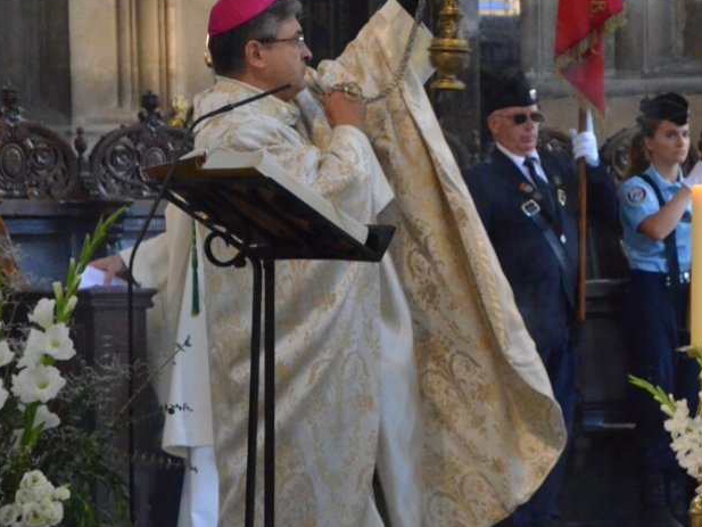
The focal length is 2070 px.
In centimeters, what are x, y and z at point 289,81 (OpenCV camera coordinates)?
(-14, -42, 481)

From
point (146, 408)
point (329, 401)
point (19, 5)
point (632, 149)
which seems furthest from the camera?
point (19, 5)

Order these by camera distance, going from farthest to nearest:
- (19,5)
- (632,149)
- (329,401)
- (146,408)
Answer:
1. (19,5)
2. (632,149)
3. (146,408)
4. (329,401)

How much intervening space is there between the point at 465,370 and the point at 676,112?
3.60 meters

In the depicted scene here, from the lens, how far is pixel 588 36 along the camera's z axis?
356 inches

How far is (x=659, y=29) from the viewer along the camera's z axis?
12.0m

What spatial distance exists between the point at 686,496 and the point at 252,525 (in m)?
4.95

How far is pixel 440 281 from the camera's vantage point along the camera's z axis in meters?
5.03

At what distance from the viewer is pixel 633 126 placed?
994 centimetres

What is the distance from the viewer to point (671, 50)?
12.0 metres

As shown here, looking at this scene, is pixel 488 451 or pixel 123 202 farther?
pixel 123 202

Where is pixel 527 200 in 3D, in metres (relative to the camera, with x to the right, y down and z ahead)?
(0.70, -0.25, 8.21)

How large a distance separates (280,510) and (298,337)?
0.39 meters

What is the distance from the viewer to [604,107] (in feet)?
29.2

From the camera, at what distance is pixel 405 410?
487 cm

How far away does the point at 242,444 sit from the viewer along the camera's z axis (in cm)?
475

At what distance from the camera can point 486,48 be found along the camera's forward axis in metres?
15.6

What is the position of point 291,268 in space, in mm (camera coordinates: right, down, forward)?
(-135, 10, 4730)

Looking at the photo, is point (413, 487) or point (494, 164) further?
point (494, 164)

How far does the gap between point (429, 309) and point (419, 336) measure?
7 cm

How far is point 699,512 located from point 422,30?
63.2 inches

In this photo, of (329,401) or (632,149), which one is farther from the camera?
(632,149)

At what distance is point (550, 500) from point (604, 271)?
135cm
